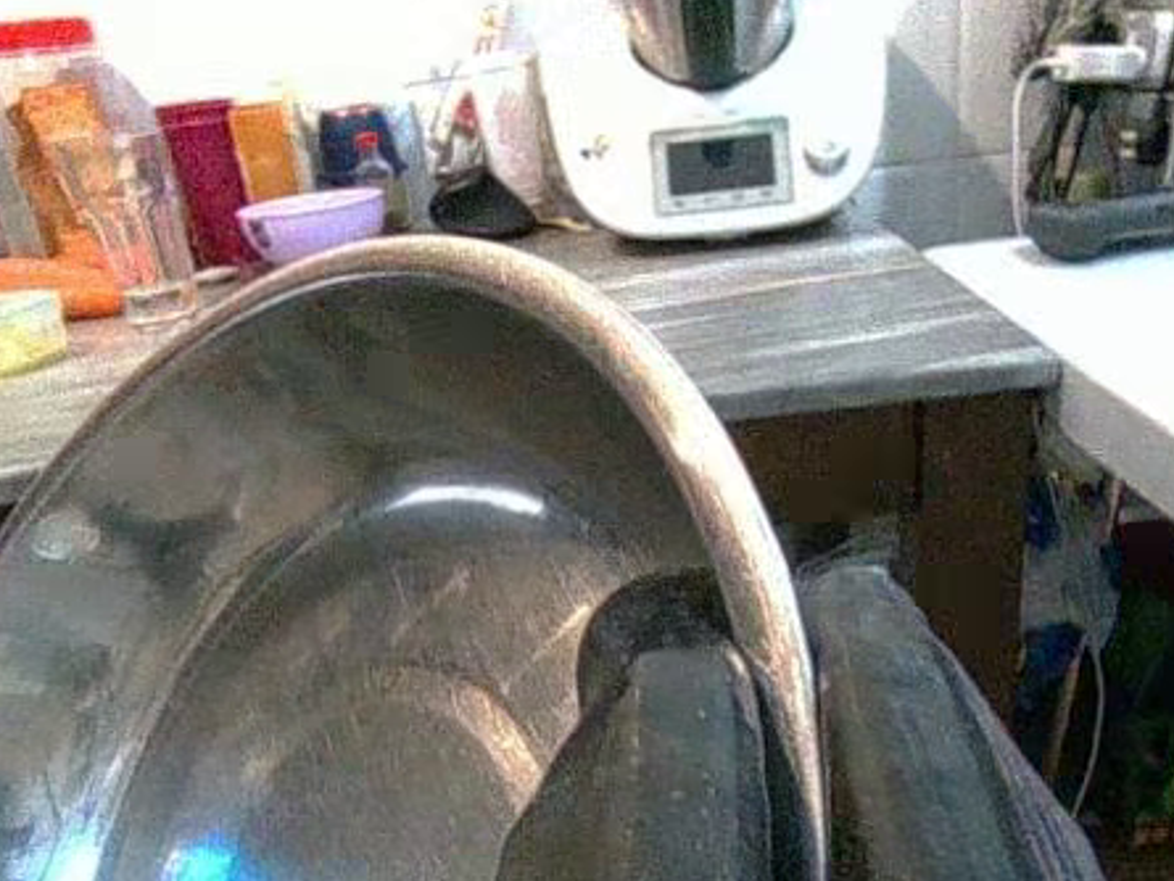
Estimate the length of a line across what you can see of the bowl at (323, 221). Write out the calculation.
True size ~ 12.5 cm
Opposite edges: (248, 238), (384, 208)
Size in pixels = sqrt((384 - 248)**2 + (238 - 208)**2) = 139 px
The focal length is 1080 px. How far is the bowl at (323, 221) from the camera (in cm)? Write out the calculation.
Depth = focal length * true size / size in pixels = 1080 * 12.5 / 139 = 97.1 cm
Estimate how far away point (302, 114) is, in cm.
107.3
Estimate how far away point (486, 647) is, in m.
0.15
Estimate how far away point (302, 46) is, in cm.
109.3
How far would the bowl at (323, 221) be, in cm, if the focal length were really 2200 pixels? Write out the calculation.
Depth = focal length * true size / size in pixels = 2200 * 12.5 / 139 = 197.8 cm
